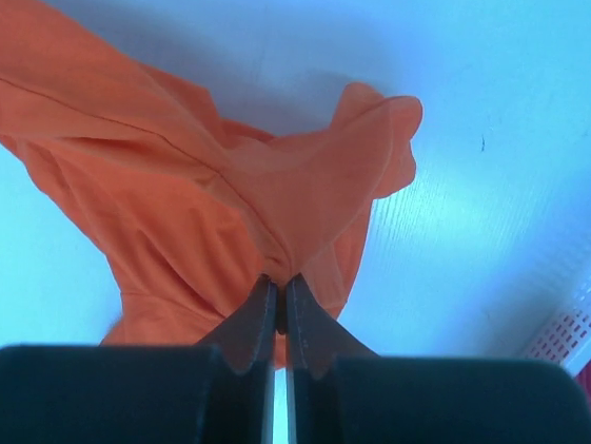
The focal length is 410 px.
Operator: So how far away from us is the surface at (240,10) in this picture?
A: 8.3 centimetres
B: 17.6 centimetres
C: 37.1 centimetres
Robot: C
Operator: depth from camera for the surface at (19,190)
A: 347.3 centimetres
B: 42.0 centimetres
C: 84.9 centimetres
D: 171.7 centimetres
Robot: B
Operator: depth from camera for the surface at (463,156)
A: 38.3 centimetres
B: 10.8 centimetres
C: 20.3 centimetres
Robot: A
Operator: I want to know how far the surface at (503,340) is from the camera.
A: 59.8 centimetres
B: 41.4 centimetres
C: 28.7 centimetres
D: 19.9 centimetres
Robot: B
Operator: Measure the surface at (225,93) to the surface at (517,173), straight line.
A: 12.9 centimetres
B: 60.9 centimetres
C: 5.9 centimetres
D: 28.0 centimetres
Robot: D
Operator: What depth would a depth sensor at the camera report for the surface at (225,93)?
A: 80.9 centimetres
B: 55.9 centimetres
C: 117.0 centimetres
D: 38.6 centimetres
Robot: D
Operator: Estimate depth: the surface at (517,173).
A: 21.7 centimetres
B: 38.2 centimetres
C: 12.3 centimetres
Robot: B
